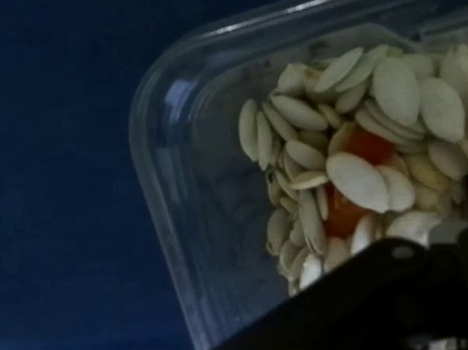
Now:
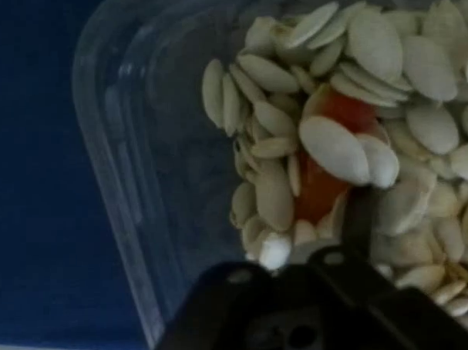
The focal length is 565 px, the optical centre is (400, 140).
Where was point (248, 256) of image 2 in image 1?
[288, 278]
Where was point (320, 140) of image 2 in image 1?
[344, 173]
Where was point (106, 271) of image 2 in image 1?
[146, 287]
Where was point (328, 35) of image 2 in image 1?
[354, 80]
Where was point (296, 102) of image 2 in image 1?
[325, 137]
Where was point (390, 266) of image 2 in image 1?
hidden
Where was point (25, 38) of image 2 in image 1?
[68, 73]
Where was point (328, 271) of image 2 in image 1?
on the gripper
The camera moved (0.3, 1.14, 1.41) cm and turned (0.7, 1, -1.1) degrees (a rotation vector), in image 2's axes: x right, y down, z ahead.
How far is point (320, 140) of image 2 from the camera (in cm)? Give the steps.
Match in image 1: (344, 173)
Lens distortion: small
With the camera's turn undone = (344, 173) rotated by (-0.7, -1, 1.1) degrees = (333, 179)
Shift in y = 179 - 140 = 39 px
Pixels from centre = 179 - 140 = 39 px
Depth = (focal length * move down - pixels from centre * move ahead) / shift = (565 * 1.14 - 39 * 1.41) / 39 = (644.1 - 54.99) / 39 = 589.11 / 39 = 15.1 cm
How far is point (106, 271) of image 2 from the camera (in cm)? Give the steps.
Match in image 1: (146, 287)
Lens distortion: small
With the camera's turn undone = (146, 287) rotated by (-0.7, -1, 1.1) degrees = (130, 291)
Shift in x = 130 - 106 = 24 px
Pixels from centre = 130 - 400 = -270 px
Depth = (focal length * move right - pixels from centre * move ahead) / shift = (565 * 0.3 - (-270) * 1.41) / 24 = (169.5 - (-380.7)) / 24 = 550.2 / 24 = 22.9 cm
